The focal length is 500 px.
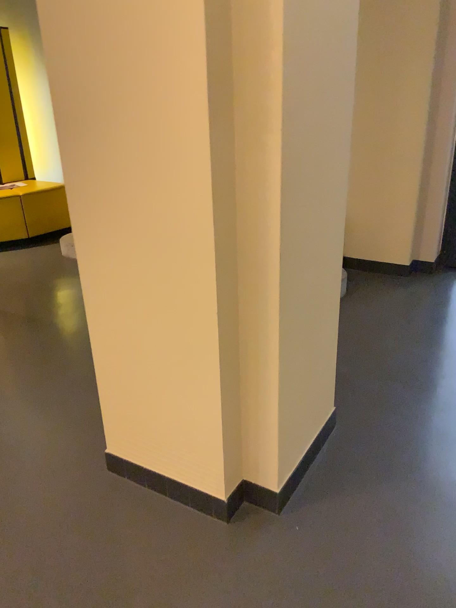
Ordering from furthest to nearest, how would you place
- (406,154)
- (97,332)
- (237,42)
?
(406,154)
(97,332)
(237,42)

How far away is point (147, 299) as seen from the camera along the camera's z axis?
1561 mm

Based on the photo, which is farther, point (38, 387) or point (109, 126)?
point (38, 387)

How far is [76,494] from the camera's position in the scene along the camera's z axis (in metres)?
1.87

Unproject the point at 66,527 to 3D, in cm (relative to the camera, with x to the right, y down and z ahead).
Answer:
(-55, 79, 173)

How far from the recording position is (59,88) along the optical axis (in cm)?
143

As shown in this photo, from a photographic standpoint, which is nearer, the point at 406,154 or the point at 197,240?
the point at 197,240

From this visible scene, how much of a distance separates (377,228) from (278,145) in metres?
2.67

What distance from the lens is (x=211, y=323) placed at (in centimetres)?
147

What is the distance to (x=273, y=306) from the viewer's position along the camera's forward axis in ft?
4.89

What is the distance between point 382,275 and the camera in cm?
385

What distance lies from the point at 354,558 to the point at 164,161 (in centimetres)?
134

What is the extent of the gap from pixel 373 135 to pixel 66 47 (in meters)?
2.61

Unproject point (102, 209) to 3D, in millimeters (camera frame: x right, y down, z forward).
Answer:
(-376, -266, 1521)

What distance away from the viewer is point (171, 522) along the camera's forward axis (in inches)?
68.5

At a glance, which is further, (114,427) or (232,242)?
(114,427)

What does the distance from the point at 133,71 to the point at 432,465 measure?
1.74 metres

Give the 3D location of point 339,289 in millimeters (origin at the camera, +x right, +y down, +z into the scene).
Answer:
(487, -33, 2182)

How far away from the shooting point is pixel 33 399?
246 centimetres

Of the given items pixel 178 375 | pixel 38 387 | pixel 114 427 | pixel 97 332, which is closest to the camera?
pixel 178 375

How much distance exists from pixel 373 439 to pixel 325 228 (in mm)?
963

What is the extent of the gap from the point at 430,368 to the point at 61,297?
249cm

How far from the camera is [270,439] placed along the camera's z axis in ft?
5.43
